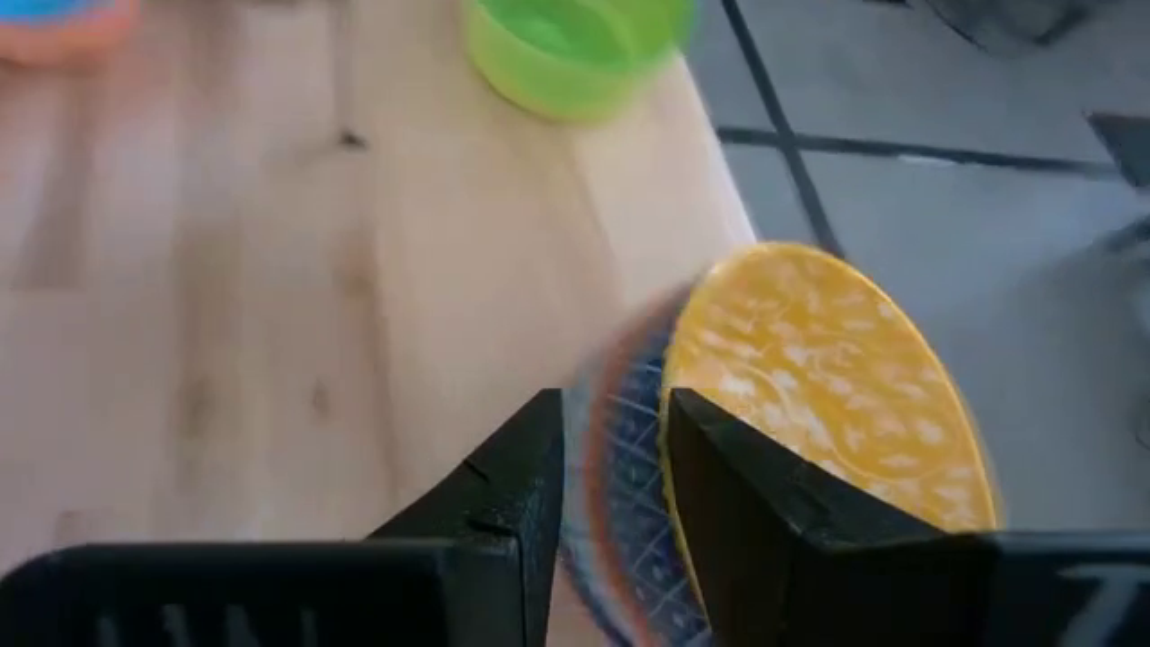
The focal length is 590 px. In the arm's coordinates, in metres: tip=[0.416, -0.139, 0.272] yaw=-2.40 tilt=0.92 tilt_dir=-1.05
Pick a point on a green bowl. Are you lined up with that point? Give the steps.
Green bowl: at (601, 47)
Spot straight below the gripper: (576, 473)
Offset right in the image ≈ 0.031 m
Offset up in the image ≈ 0.250 m
Image right, in the arm's axes = (cos(yaw), sin(yaw)) = (cos(-2.40), sin(-2.40)) = (-0.737, -0.675)
Image up, in the arm's axes = (-sin(yaw), cos(yaw)) = (0.675, -0.737)
Move = offset right × image right + offset up × image up = 0.031 × (-0.737, -0.675) + 0.250 × (0.675, -0.737) = (0.146, -0.205) m
Target = tip + move = (0.416, -0.139) + (0.146, -0.205) = (0.562, -0.344) m
Length of the move = √(0.146² + (-0.205)²) = 0.252 m
Lined up (within 0.02 m)? 0.252 ≥ 0.02, so no
